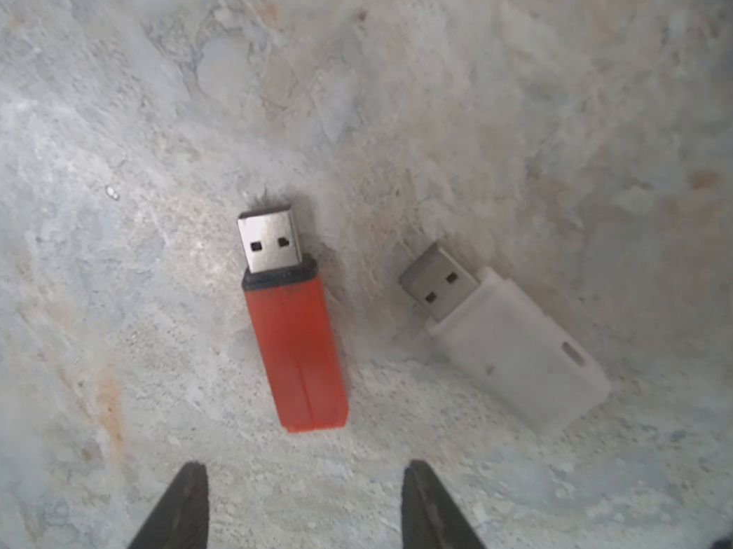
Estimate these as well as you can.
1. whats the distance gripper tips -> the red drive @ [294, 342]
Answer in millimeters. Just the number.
27
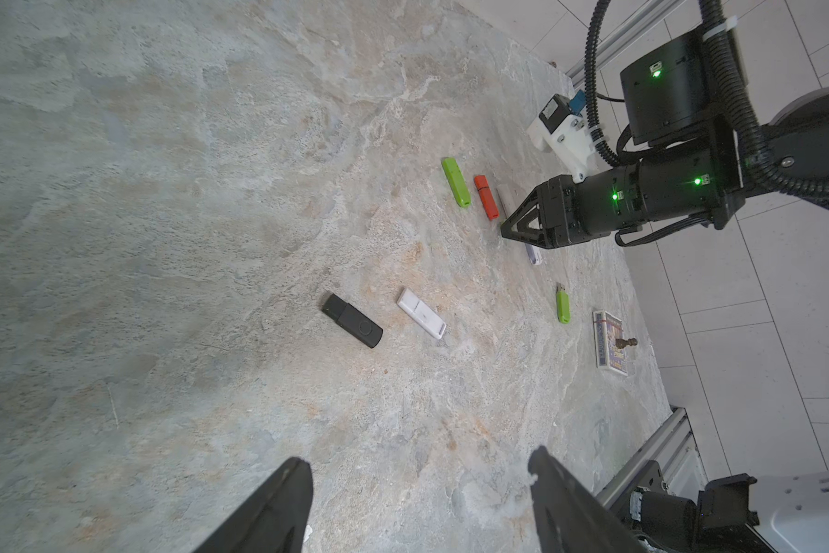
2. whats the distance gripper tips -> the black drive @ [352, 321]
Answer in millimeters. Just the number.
165
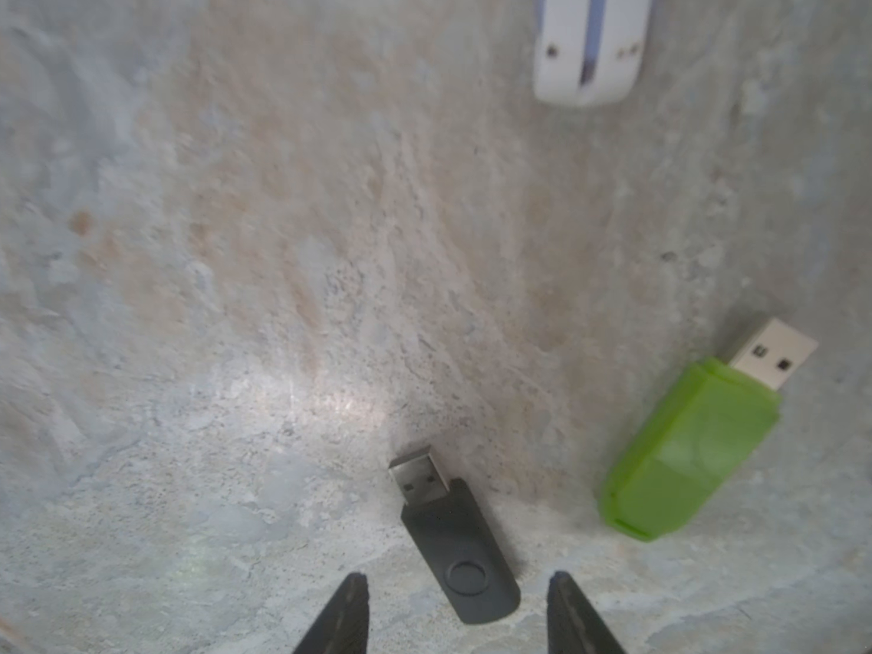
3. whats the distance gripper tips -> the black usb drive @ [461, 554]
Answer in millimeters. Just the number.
13
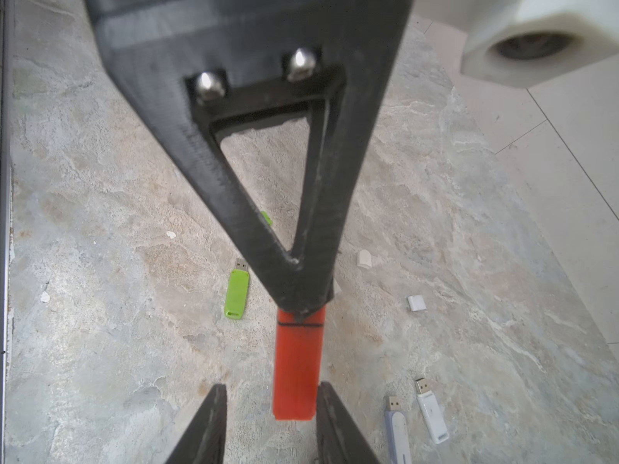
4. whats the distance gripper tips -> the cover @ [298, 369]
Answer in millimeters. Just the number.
12
